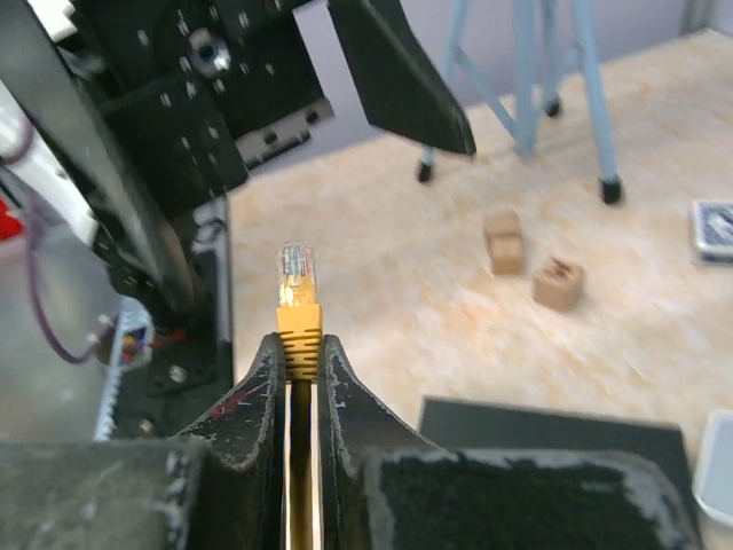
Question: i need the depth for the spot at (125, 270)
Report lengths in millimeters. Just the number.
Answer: 410

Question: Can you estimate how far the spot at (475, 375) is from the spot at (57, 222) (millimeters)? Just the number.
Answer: 668

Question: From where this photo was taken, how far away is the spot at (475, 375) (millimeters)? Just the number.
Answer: 399

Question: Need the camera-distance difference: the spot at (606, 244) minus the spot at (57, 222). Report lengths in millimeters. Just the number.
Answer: -250

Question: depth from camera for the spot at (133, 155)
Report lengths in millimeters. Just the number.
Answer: 178

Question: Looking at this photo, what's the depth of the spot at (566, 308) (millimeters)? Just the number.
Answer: 422

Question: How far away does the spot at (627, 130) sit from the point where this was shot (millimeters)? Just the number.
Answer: 595

